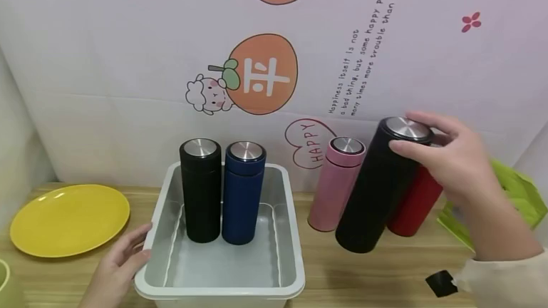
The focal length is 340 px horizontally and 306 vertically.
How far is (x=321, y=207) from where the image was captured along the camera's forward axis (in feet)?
2.158

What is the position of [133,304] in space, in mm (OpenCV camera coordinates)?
(-224, 266, 521)

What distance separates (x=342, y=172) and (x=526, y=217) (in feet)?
1.078

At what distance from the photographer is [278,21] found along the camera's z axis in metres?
0.539

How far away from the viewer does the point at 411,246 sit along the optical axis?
2.234 ft

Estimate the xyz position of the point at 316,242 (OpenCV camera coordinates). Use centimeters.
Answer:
(8.4, 19.6, 66.2)

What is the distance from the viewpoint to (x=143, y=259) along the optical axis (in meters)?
0.413

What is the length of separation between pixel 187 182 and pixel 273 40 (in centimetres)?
29.4

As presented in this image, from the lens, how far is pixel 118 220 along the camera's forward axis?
0.619 metres

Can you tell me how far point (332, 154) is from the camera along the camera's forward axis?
1.910 ft

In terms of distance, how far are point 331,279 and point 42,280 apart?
1.610 ft

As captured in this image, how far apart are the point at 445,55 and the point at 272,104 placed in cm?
30.6

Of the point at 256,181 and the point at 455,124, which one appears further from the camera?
the point at 256,181

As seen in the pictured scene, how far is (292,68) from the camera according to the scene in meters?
0.595

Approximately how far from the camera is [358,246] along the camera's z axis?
0.513 meters

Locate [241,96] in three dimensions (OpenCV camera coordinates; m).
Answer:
(-0.059, -0.114, 0.621)

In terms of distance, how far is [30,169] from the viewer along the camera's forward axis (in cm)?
68.7

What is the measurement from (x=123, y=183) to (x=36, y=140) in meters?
0.189

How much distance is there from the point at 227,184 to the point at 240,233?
13.4 cm
